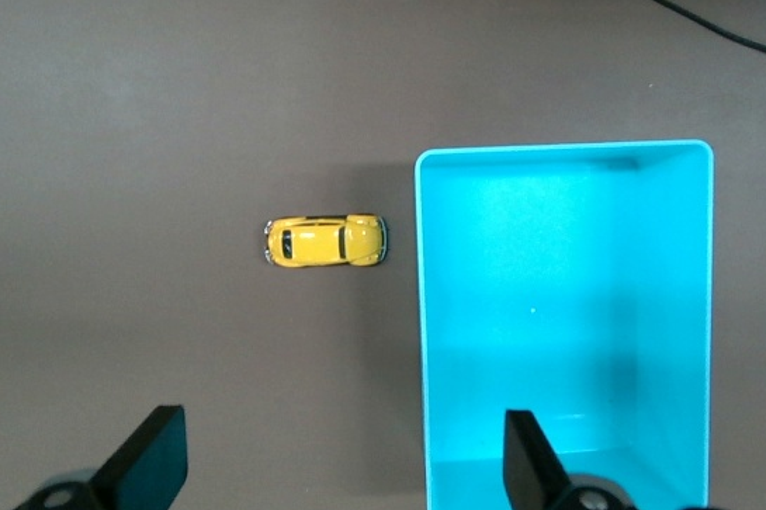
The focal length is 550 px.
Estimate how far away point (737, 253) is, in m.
0.55
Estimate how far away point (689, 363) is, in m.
0.46
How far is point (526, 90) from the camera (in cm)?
52.1
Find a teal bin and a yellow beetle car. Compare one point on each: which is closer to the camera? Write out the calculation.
Teal bin: pixel (565, 253), depth ≈ 53.4 cm
Yellow beetle car: pixel (336, 239), depth ≈ 48.5 cm
Depths: 48.5 < 53.4
Closer: yellow beetle car
